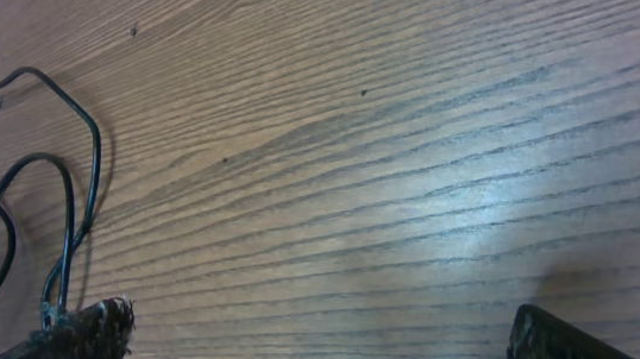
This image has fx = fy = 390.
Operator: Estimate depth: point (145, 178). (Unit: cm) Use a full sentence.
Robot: The depth of point (145, 178) is 25 centimeters.
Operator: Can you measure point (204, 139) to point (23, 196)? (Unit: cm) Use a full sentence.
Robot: Point (204, 139) and point (23, 196) are 20 centimeters apart.
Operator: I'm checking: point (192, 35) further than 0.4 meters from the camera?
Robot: No
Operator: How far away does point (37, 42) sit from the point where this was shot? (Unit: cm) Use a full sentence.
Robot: The depth of point (37, 42) is 34 centimeters.
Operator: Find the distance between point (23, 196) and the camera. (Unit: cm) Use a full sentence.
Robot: From the lens, point (23, 196) is about 32 centimeters away.
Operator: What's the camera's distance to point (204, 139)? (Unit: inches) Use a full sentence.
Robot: The camera is separated from point (204, 139) by 9 inches.
